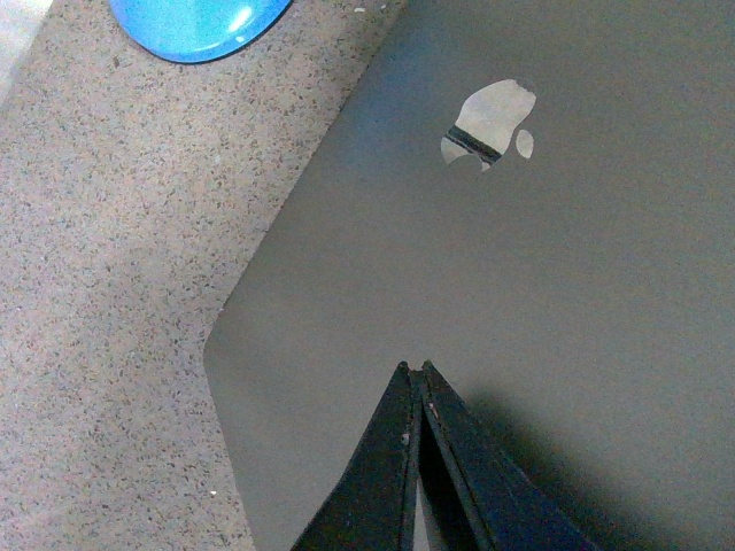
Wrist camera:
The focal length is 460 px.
Would you say the spot at pixel (78, 503) sits under 500 mm away from the camera? Reply YES or NO. Answer: YES
How far is the spot at pixel (196, 121) from the spot at pixel (178, 405)? Answer: ~159 mm
What distance separates the spot at pixel (132, 260) from the spot at pixel (270, 217)? Answer: ~93 mm
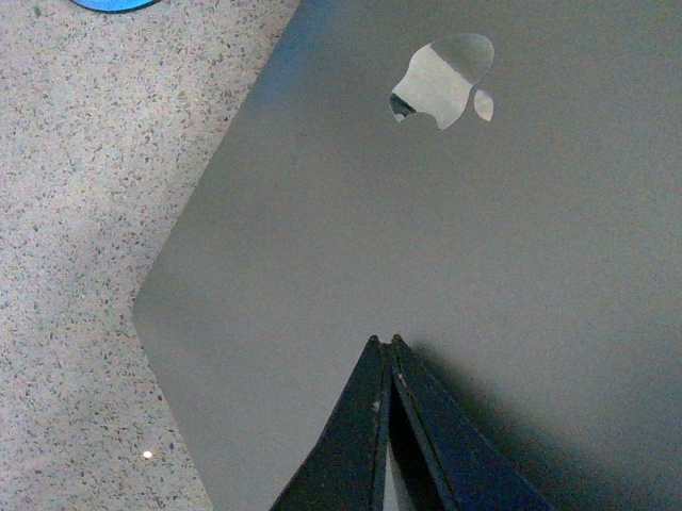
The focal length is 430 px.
Would you say the spot at pixel (642, 55) sits under 38 mm away from the camera? Reply YES or NO. Answer: NO
How far is the spot at pixel (642, 55) from the spot at pixel (491, 98)? Answer: ~27 mm
What distance separates the spot at pixel (605, 286) from the spot at pixel (380, 268)? Answer: ~49 mm
